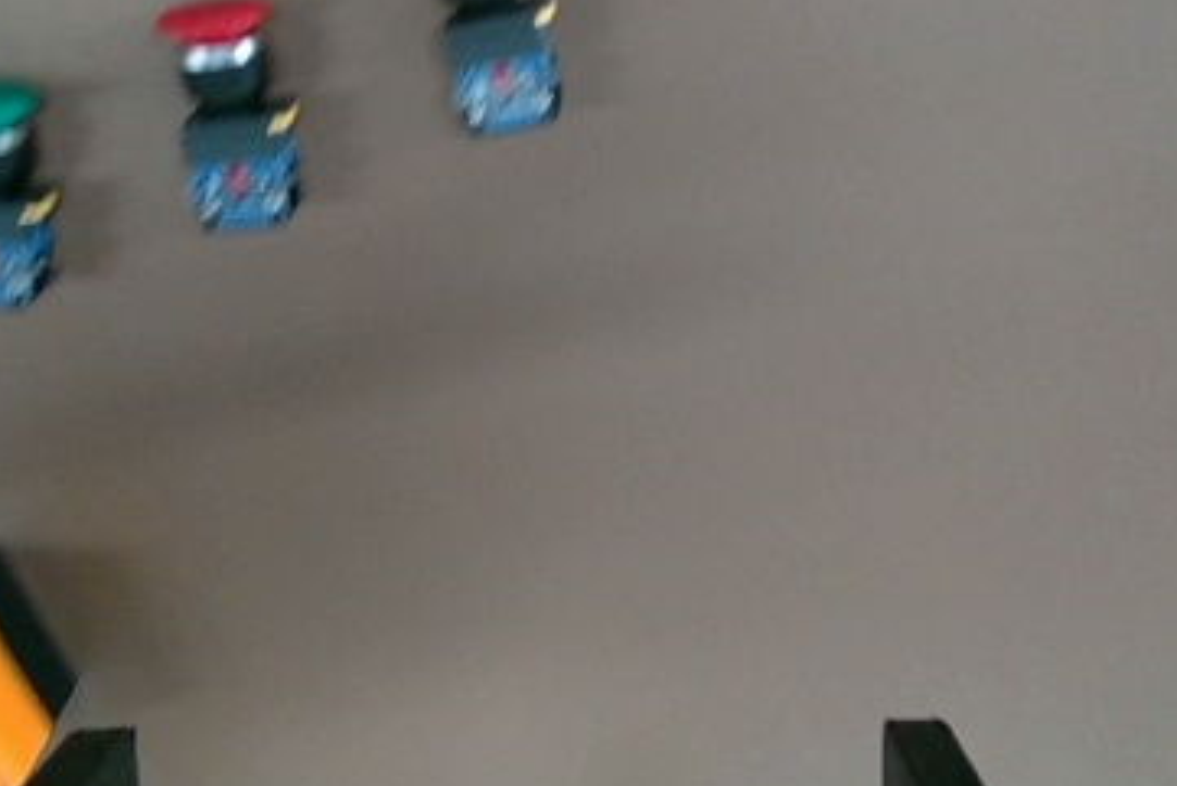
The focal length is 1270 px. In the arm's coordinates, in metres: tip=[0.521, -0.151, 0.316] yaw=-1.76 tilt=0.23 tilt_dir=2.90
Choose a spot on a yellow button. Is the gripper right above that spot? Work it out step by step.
Yellow button: pixel (480, 17)
Going straight down, the gripper lands at: (565, 150)
Error right in the image ~ -0.027 m
Error up in the image ~ 0.053 m
Image right, in the arm's axes = (cos(yaw), sin(yaw)) = (cos(-1.76), sin(-1.76)) = (-0.188, -0.982)
Image up, in the arm's axes = (-sin(yaw), cos(yaw)) = (0.982, -0.188)
Move = error right * image right + error up * image up = -0.027 * (-0.188, -0.982) + 0.053 * (0.982, -0.188) = (0.057, 0.017) m
New position = tip + move = (0.521, -0.151) + (0.057, 0.017) = (0.578, -0.134) m
Length of the move = sqrt(0.057**2 + 0.017**2) = 0.059 m
Lined up (within 0.02 m)? 0.059 >= 0.02, so no
